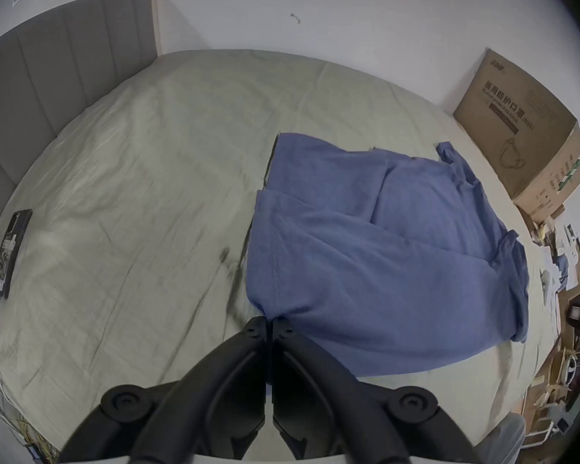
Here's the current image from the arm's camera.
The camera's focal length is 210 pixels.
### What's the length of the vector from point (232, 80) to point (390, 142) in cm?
39.3

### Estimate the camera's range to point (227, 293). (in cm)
17.5

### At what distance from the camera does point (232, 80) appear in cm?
40.3

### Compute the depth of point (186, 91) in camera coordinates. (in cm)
35.0

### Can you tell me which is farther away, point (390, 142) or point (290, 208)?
point (390, 142)

